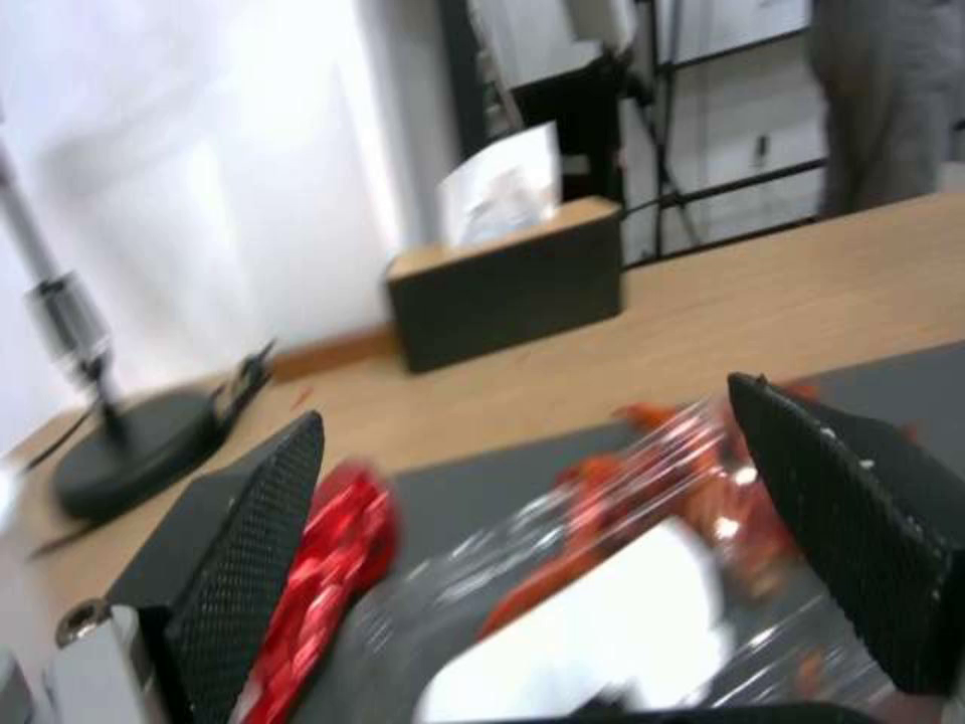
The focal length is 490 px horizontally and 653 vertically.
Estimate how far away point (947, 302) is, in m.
0.408
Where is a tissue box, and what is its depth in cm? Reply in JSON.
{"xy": [508, 284], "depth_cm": 50.3}
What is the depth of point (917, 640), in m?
0.071
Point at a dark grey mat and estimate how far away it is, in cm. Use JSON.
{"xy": [471, 496], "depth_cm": 35.8}
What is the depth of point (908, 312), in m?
0.413
